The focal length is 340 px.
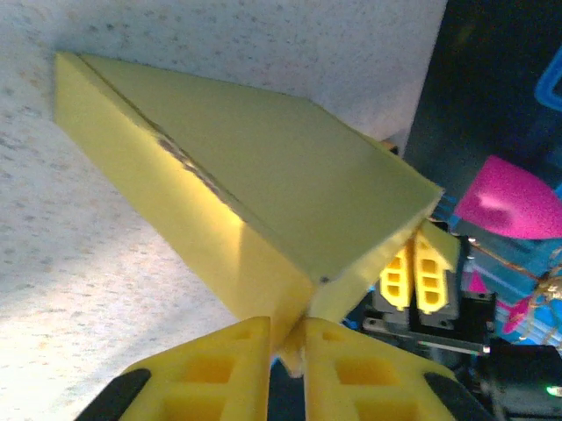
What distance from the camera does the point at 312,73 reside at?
0.275m

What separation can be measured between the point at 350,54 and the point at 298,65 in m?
0.080

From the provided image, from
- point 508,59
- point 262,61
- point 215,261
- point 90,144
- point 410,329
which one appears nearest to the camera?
point 215,261

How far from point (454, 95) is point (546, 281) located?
296mm

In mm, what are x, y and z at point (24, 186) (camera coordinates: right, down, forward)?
(-111, -10, 146)

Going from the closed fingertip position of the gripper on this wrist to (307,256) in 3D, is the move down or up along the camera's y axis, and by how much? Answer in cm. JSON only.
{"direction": "up", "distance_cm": 2.2}

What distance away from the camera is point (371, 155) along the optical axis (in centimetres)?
22.6

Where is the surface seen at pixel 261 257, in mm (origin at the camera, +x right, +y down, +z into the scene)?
(-5, 13, 94)

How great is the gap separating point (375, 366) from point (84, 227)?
0.556ft

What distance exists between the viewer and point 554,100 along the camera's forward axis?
434 mm

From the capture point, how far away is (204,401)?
58 mm

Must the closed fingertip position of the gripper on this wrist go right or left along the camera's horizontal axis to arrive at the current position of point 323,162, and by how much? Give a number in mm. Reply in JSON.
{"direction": "right", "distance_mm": 19}

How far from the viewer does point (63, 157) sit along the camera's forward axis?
0.502 feet

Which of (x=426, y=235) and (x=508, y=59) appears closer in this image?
(x=426, y=235)

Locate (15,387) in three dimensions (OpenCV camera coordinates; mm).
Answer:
(-159, 106, 203)

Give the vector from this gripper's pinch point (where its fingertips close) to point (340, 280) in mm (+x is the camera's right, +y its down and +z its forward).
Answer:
(16, -14, 5)

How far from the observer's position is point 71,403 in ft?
0.840

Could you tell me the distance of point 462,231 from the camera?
27.95 inches

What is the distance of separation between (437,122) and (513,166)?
8.05 inches

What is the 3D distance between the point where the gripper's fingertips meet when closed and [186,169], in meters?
0.056

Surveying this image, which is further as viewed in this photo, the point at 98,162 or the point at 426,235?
the point at 426,235

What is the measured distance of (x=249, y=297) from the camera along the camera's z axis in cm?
10.2

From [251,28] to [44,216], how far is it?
150 mm

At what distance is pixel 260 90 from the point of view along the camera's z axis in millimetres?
229

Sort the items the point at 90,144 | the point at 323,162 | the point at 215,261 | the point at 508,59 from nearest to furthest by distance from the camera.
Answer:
the point at 215,261, the point at 90,144, the point at 323,162, the point at 508,59

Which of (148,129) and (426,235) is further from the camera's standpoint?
(426,235)

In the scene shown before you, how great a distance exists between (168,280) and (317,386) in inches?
9.18
